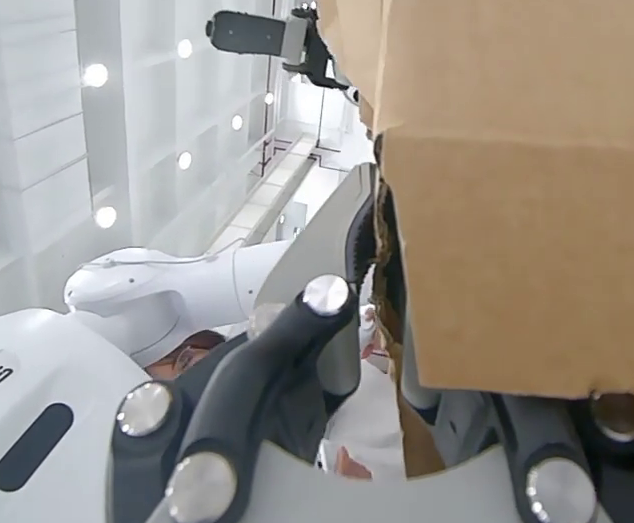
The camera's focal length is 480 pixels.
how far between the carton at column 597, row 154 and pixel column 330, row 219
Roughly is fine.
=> Approximately 0.06m
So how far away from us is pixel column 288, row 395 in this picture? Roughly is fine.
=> Approximately 0.08m
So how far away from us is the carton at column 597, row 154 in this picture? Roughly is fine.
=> Approximately 0.07m
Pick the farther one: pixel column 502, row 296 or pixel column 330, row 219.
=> Pixel column 330, row 219
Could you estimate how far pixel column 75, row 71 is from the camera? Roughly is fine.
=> Approximately 4.36m
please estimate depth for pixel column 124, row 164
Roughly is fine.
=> Approximately 4.90m
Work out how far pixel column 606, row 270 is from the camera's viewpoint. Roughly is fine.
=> Approximately 0.06m
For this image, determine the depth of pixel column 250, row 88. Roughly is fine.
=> Approximately 6.49m
